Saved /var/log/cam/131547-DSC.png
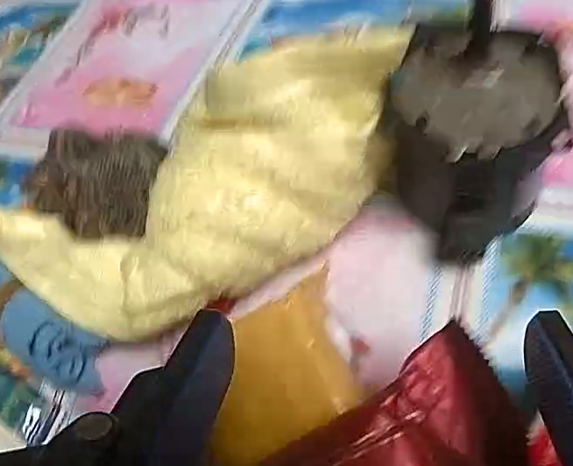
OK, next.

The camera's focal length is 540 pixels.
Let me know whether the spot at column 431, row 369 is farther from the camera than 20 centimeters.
no
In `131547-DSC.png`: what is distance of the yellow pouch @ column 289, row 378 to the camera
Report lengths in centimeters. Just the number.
15.3
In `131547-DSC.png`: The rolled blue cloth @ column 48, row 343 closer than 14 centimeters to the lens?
no
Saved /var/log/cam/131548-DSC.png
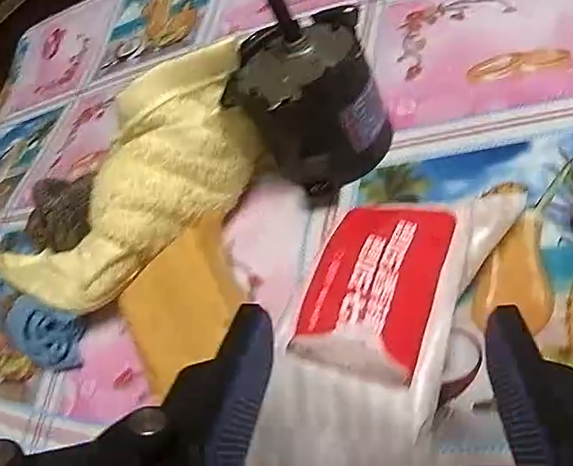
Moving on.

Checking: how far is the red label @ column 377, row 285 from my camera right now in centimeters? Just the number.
16.1
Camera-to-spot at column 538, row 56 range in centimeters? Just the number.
23.6
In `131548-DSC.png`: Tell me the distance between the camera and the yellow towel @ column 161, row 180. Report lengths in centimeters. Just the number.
23.1
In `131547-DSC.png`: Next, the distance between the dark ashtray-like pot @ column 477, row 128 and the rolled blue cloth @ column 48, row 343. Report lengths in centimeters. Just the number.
16.5
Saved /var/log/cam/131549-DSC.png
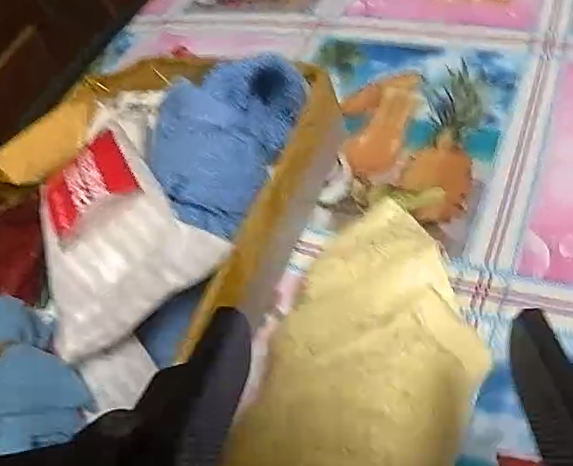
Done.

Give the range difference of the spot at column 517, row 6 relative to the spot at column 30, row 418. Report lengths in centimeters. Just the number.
12.0
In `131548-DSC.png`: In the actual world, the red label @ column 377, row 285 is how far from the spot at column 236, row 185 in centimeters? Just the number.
10.8
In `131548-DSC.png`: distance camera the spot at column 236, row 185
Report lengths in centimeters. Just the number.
24.8
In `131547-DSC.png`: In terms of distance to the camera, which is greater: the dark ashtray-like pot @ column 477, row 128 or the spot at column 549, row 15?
spot at column 549, row 15
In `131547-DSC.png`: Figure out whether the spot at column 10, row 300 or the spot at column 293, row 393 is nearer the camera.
spot at column 293, row 393
